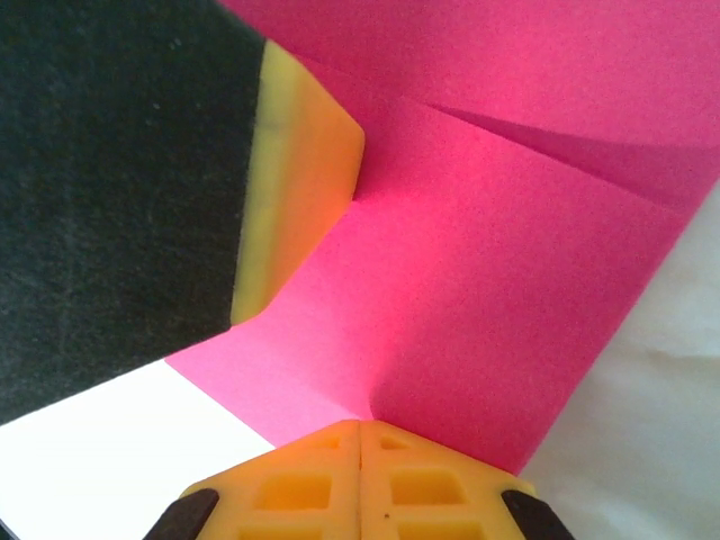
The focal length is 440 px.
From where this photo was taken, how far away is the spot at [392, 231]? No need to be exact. Around 0.08 metres.
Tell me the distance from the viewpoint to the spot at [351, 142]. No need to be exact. It's 0.07 metres away.
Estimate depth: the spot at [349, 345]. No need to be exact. Estimated at 0.10 metres.
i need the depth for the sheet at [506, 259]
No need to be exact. Depth: 0.08 metres.
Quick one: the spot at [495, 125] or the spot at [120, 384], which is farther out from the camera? That's the spot at [120, 384].
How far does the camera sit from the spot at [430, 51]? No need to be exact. It's about 0.07 metres away.
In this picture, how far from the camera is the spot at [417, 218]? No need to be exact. 0.08 metres.
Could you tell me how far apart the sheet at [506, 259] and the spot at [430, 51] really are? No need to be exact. It comes to 0.04 metres.
